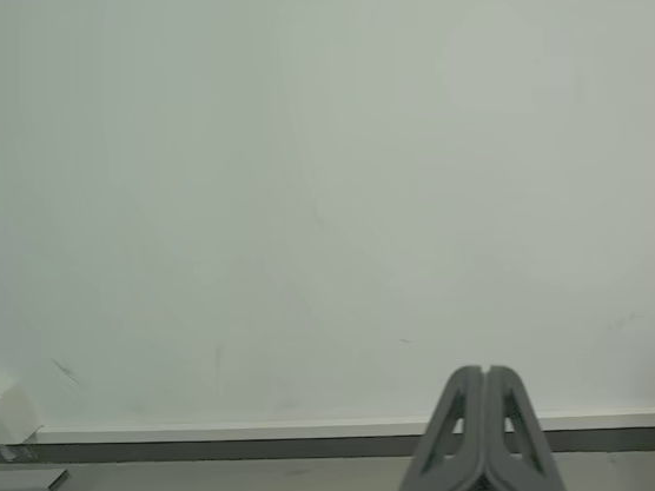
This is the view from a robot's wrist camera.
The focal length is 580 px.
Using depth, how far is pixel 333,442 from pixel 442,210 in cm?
~40.0 centimeters.

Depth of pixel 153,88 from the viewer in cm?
~76.2 centimeters.

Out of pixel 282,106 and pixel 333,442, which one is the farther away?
Pixel 333,442.

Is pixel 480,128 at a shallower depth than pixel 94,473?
Yes.

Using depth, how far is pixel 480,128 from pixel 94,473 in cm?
~82.0 centimeters.

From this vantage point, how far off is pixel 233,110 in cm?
~73.6 centimeters.

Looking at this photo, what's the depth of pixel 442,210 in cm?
~68.4 centimeters.

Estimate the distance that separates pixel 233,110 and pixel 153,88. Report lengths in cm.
~9.5 centimeters.

